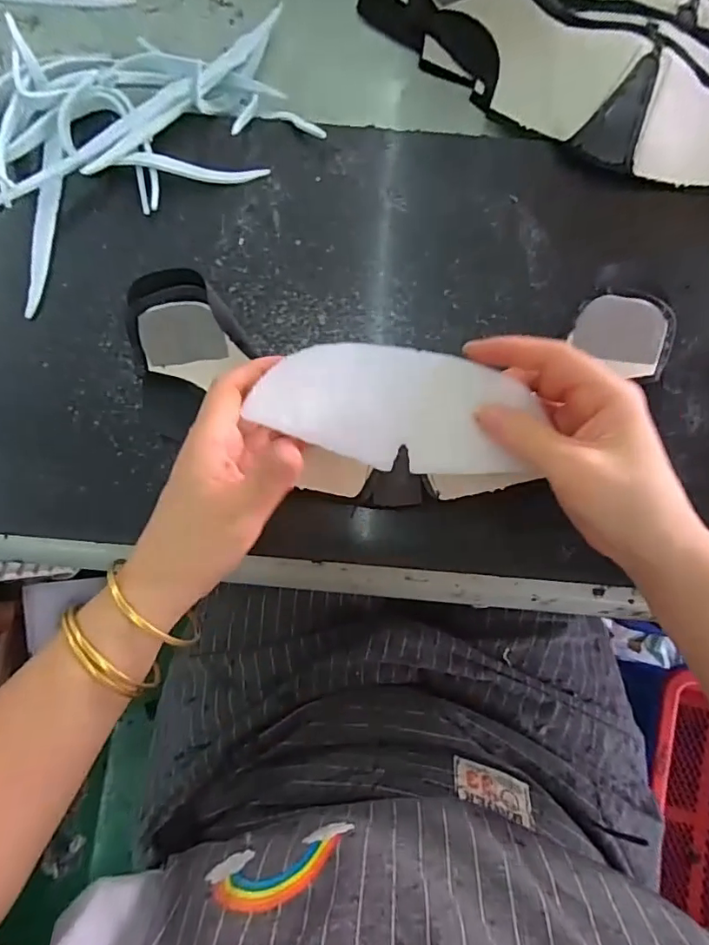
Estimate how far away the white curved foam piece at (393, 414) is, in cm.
26.3
